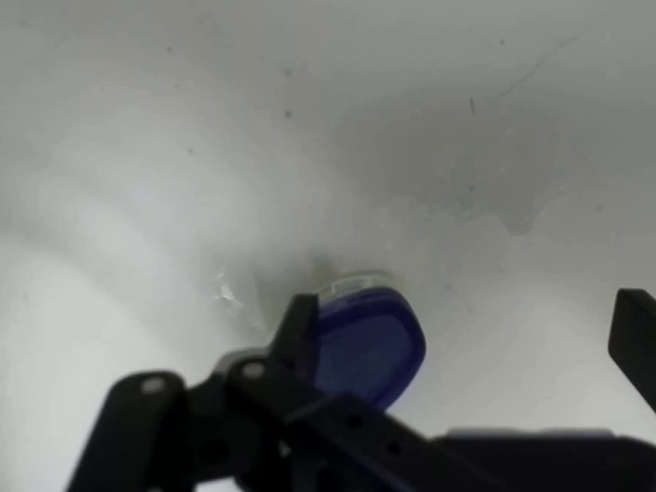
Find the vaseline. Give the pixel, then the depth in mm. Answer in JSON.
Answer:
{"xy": [370, 347], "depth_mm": 198}

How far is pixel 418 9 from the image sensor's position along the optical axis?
16.8 centimetres

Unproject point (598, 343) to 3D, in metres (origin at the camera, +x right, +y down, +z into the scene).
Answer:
(0.112, 0.041, 0.222)

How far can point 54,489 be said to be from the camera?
0.698 ft

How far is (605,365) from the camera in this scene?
0.740ft

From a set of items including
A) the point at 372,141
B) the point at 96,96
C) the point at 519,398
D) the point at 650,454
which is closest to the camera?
the point at 650,454

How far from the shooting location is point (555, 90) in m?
0.185

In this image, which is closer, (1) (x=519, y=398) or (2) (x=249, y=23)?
(2) (x=249, y=23)

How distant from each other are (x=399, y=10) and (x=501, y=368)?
0.147 meters

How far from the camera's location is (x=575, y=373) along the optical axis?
0.746ft

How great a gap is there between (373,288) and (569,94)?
0.097m

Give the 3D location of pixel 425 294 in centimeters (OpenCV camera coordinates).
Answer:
(3.9, 1.9, 21.5)

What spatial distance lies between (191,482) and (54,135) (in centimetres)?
11.2

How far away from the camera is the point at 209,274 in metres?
0.201

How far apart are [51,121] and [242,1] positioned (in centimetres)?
6.6

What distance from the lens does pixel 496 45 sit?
176 mm

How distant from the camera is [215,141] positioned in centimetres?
18.5

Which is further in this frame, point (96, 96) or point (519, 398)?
point (519, 398)
